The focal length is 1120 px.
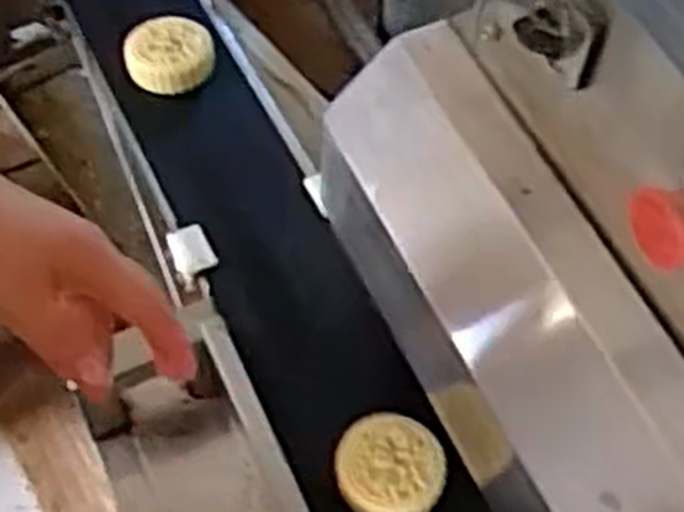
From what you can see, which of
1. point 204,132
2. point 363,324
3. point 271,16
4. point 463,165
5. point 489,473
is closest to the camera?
point 463,165

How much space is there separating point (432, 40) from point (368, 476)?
0.935 ft

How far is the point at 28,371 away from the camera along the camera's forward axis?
1.56 meters

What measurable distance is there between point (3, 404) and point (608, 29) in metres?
1.18

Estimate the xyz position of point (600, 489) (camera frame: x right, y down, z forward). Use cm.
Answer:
(12.9, 11.7, 55.7)

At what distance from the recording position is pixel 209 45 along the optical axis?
94.8 cm

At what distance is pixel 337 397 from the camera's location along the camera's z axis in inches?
33.20

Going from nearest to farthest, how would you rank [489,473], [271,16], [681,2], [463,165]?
[681,2] < [463,165] < [489,473] < [271,16]

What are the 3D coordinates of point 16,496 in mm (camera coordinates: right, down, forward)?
(-426, 315, 1476)

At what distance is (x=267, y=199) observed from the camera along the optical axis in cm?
91.7

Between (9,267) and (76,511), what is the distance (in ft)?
3.40

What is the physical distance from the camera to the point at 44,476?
4.846 ft

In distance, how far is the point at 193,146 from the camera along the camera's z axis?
0.95 meters

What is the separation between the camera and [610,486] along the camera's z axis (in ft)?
1.82

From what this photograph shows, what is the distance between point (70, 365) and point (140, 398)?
1.200ft

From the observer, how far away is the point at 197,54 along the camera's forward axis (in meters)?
0.94

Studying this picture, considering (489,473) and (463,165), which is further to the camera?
(489,473)

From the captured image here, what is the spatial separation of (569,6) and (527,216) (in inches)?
5.11

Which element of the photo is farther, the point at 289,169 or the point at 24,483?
the point at 24,483

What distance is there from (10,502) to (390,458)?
880mm

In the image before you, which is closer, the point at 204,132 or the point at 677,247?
the point at 677,247

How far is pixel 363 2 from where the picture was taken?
195.0 cm

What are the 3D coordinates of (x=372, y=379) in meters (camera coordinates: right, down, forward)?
(0.023, 0.091, 0.819)
